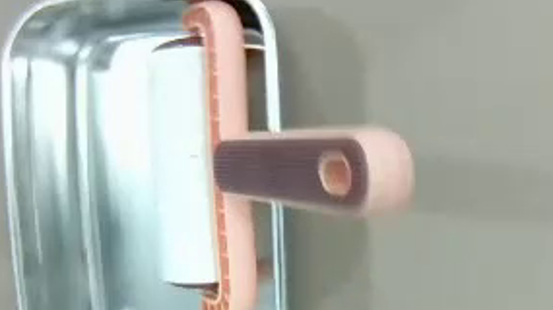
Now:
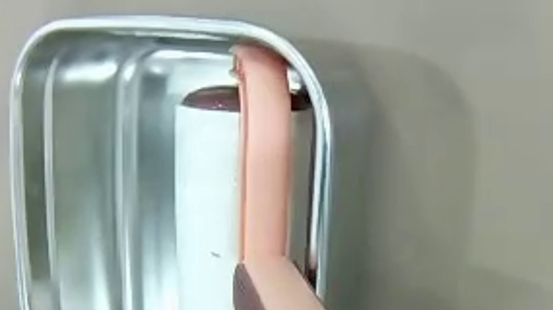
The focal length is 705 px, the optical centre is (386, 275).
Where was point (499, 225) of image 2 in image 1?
[389, 118]
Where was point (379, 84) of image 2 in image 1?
[286, 35]
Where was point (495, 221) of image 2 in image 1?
[386, 116]
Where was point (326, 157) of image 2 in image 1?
[274, 57]
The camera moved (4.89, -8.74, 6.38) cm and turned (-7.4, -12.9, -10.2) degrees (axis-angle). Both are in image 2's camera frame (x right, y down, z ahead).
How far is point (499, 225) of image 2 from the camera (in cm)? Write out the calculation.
Match in image 1: (389, 118)
Lens distortion: small
Corrected for the turn = (389, 118) rotated by (7.4, 12.9, 10.2) degrees = (592, 30)
Disparity in y = 30 − 225 = -195 px
Pixels from centre = 30 − 275 = -245 px
Depth = (focal length × move down − pixels from centre × move ahead) / disparity = (705 × (-8.74) − (-245) × 6.38) / (-195) = (-6161.7 − (-1563.1)) / (-195) = -4598.6 / (-195) = 23.6 cm
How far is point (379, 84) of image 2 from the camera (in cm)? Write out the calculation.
Match in image 1: (286, 35)
Lens distortion: too large to triangulate
Depth by eye ≈ 23.3 cm
